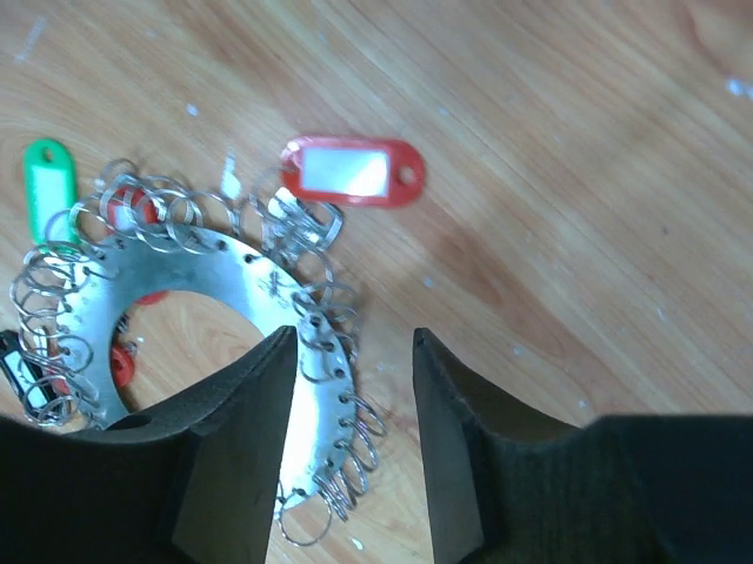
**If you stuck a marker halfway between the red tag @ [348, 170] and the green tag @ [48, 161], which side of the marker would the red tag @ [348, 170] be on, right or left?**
right

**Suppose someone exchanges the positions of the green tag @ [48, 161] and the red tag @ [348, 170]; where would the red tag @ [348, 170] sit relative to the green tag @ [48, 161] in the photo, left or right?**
left

